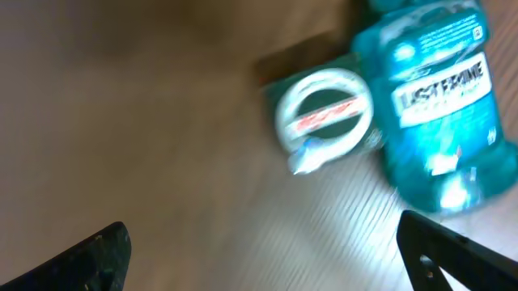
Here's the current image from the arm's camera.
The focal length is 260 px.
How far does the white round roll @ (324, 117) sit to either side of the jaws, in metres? right by 0.047
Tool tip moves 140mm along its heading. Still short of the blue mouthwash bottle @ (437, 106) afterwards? No.
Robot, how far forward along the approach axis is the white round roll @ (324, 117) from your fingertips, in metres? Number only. 0.104
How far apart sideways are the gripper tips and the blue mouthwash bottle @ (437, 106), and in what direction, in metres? right by 0.115
